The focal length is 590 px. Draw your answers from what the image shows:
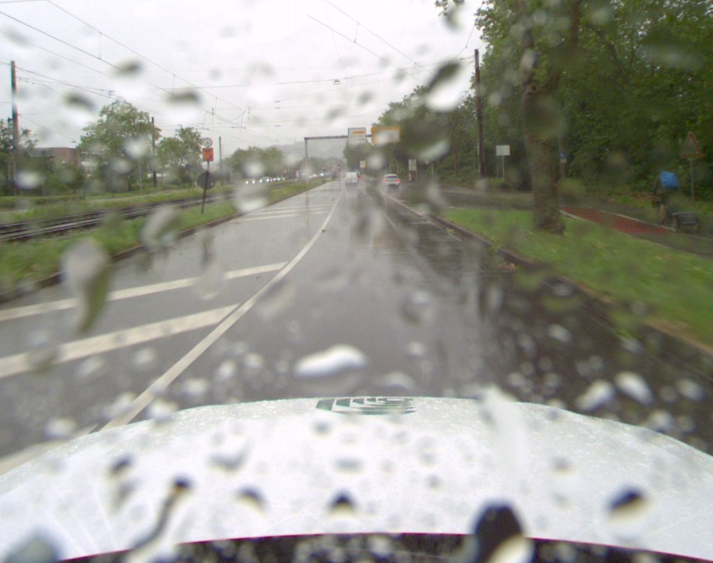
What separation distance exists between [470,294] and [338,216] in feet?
221

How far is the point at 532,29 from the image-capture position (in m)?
11.2

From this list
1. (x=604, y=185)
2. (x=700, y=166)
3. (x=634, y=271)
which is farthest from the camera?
(x=604, y=185)

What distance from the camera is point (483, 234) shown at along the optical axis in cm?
1296

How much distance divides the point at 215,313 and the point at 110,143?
260ft

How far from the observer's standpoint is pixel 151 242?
42.2 ft

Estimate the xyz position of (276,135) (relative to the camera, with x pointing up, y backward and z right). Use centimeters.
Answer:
(1778, -7140, -990)

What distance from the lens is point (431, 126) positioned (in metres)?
59.9

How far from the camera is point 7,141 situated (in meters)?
65.3

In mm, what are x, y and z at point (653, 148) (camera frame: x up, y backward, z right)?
(6935, -30492, 15654)

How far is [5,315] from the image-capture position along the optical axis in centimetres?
683

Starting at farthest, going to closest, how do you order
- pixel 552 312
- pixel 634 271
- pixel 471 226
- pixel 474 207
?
1. pixel 474 207
2. pixel 471 226
3. pixel 552 312
4. pixel 634 271

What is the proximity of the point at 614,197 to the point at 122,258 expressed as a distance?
2603cm

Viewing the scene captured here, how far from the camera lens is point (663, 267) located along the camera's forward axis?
851 centimetres

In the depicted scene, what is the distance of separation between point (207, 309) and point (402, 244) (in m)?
68.0

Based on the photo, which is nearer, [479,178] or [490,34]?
[490,34]

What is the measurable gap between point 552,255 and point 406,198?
6491 cm

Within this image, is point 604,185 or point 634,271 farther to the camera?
point 604,185

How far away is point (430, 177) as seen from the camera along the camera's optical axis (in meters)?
75.5

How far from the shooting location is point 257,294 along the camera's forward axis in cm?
783

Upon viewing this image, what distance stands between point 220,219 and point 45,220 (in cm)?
937

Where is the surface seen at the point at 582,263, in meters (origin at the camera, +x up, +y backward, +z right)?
(0.29, -8.41, 3.16)

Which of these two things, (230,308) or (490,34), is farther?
(490,34)
